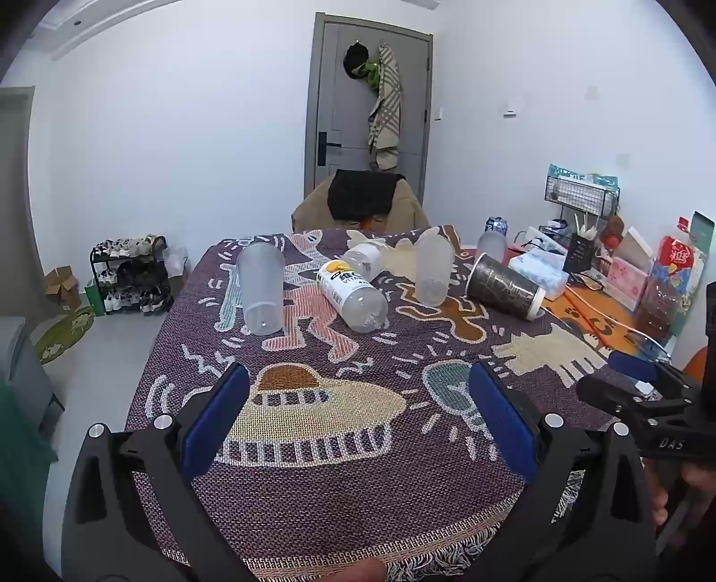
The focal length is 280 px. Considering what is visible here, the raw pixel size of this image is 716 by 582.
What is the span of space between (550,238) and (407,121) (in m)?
1.44

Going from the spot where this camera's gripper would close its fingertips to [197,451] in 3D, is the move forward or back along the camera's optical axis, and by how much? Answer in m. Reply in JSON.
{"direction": "back", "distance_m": 0.070}

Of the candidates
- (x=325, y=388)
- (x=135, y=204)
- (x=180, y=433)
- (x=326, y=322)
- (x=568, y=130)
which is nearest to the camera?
(x=180, y=433)

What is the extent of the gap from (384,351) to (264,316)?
0.17 metres

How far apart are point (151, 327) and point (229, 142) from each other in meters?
1.35

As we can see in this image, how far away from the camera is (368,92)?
157.4 centimetres

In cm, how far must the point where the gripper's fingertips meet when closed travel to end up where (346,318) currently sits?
24.2

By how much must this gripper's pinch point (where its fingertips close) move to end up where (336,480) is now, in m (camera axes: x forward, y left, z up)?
(0.060, 0.018, -0.128)

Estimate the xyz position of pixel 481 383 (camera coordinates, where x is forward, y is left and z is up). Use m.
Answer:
(0.096, -0.048, -0.038)

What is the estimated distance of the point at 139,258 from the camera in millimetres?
1436

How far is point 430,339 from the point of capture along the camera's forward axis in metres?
0.38

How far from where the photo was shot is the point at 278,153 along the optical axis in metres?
1.64

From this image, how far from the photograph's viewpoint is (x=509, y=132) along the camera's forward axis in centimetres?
108.3

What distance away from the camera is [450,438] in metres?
0.23

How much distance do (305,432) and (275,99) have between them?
6.233 ft

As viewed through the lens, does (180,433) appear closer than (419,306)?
Yes

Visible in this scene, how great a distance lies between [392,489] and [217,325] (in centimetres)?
31.9

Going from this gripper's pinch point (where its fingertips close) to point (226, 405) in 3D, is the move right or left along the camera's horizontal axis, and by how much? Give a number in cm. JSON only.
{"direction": "left", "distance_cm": 4.7}

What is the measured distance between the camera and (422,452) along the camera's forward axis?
0.22m

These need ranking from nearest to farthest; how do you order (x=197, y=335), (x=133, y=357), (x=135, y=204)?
(x=197, y=335) → (x=133, y=357) → (x=135, y=204)

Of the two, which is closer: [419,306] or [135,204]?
[419,306]

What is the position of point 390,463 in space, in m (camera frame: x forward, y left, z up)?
(0.209, -0.029, -0.157)

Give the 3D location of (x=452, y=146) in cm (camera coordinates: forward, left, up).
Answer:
(158.4, -62.3, 92.9)

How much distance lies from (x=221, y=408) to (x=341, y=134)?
1933mm

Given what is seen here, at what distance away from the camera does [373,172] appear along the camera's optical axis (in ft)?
3.84

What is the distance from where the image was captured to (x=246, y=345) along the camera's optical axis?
1.121 feet

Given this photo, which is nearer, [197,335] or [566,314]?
[197,335]
